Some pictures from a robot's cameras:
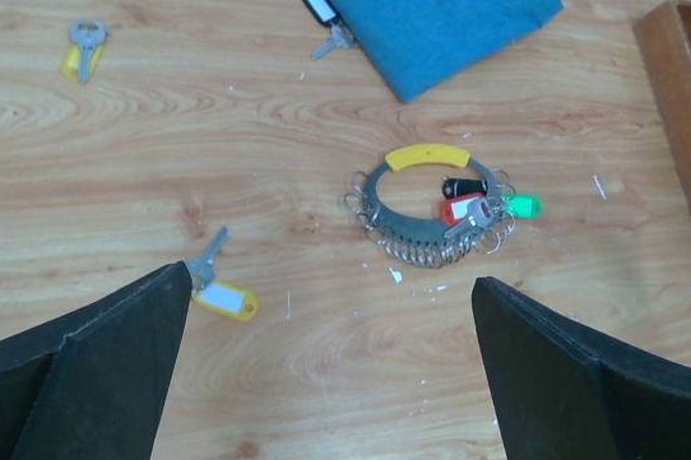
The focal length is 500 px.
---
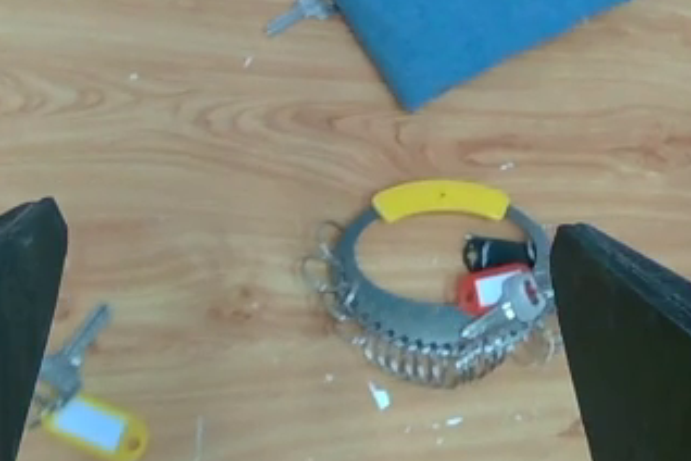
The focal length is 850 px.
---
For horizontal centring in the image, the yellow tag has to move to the right.
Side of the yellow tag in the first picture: left.
